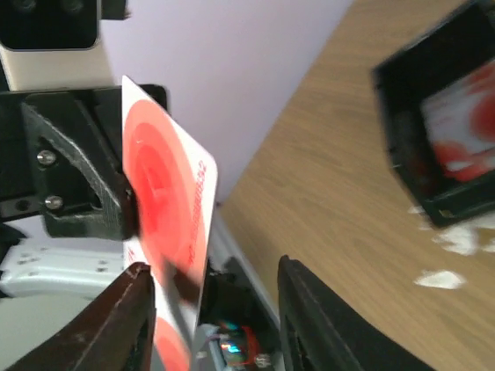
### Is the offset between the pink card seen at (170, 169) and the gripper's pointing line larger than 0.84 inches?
Yep

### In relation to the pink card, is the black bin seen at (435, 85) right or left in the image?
Right

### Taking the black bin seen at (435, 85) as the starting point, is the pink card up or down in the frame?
Down

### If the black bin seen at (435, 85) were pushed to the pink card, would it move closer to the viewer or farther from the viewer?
Closer

